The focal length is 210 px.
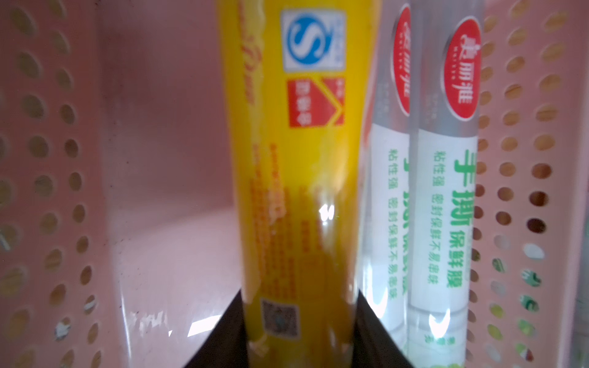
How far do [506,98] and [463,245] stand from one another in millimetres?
89

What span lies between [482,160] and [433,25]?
0.088 meters

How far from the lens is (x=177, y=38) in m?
0.117

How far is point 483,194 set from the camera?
140 millimetres

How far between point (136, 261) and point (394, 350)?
142mm

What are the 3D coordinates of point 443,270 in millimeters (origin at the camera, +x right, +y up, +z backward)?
(91, -53, -128)

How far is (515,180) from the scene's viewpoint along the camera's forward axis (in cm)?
12.5

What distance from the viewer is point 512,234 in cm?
12.8

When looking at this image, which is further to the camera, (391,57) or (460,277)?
(460,277)

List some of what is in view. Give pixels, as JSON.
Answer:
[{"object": "pink basket", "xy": [48, 190]}, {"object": "yellow roll", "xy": [296, 190]}]

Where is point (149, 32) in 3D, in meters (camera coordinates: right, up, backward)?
(-0.082, 0.075, -0.114)

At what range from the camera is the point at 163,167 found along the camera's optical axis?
123 millimetres

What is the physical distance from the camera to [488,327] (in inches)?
5.63

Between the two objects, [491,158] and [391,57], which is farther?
[491,158]

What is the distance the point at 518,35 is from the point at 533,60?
1.7 centimetres

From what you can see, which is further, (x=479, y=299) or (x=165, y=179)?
(x=479, y=299)

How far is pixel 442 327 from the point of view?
0.132 metres

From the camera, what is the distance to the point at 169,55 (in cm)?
11.7
